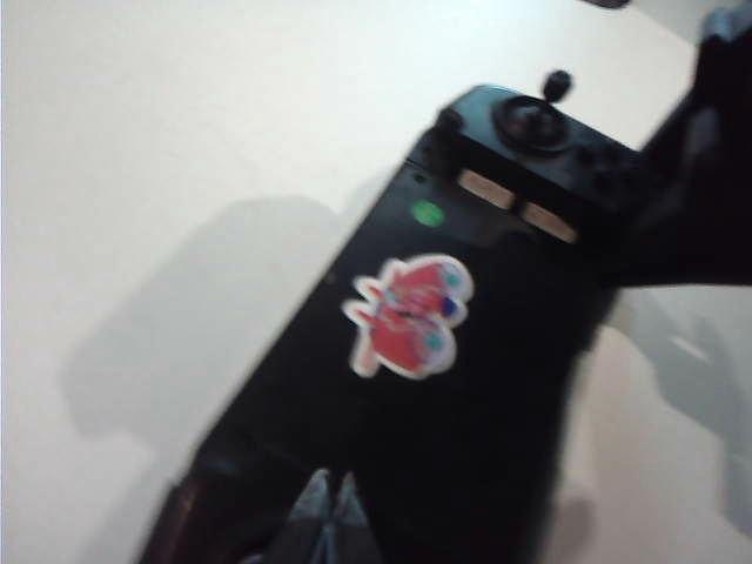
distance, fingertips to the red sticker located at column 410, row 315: 7 cm
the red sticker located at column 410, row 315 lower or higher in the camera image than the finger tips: higher
